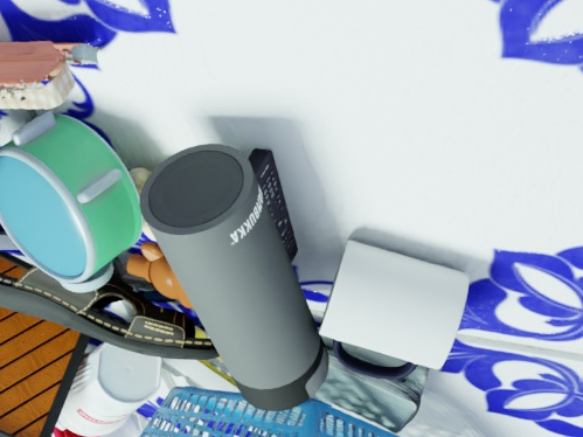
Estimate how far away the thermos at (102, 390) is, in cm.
115.0
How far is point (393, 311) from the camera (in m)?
0.814
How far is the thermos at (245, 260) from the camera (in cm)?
82.1
